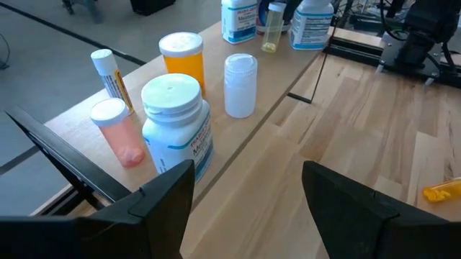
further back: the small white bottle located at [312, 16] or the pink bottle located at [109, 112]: The small white bottle
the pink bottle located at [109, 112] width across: 0.023 m
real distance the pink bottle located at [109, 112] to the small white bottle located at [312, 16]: 0.296 m
